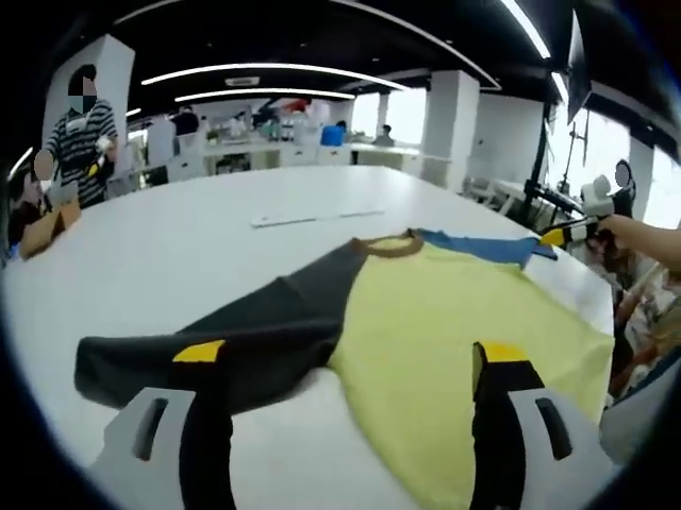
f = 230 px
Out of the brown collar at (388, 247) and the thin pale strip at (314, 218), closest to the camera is the brown collar.
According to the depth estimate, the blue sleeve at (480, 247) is 395 millimeters from the camera.
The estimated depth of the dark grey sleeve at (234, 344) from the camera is 161 millimeters.
